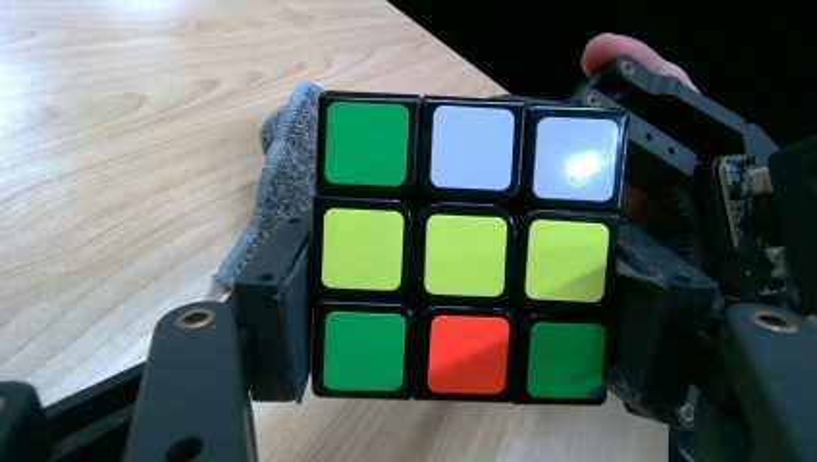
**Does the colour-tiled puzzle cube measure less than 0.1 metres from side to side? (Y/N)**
Y

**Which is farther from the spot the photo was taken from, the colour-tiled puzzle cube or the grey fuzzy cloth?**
grey fuzzy cloth

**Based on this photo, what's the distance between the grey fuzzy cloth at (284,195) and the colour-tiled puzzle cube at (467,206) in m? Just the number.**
0.137

